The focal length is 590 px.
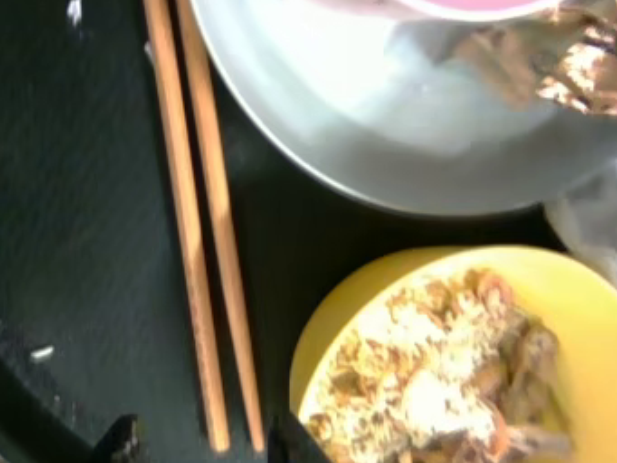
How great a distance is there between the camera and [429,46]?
21.0 cm

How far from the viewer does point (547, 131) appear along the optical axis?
8.95 inches

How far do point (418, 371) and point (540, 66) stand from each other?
10.5 centimetres

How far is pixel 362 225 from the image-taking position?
0.221m

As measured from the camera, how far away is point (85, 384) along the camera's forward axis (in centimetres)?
20.1

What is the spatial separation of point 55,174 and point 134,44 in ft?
0.163

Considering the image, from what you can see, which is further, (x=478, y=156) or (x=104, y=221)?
(x=478, y=156)

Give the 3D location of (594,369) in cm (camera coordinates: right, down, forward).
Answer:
(9.8, 4.8, 22.2)

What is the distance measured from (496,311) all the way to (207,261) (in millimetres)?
108

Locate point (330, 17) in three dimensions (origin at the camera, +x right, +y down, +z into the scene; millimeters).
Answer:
(6, -70, 197)

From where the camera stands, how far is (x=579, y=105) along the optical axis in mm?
208

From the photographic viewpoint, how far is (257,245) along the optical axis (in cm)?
21.1

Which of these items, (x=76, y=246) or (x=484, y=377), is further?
(x=484, y=377)

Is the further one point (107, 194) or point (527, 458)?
point (527, 458)

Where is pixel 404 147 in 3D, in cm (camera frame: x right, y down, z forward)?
(3.3, -3.0, 21.5)

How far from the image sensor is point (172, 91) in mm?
186

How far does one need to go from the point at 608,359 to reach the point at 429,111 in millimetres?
104

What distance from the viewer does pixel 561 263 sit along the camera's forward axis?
0.191 m

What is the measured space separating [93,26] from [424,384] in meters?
0.163

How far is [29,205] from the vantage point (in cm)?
18.3

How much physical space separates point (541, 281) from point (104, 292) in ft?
0.491
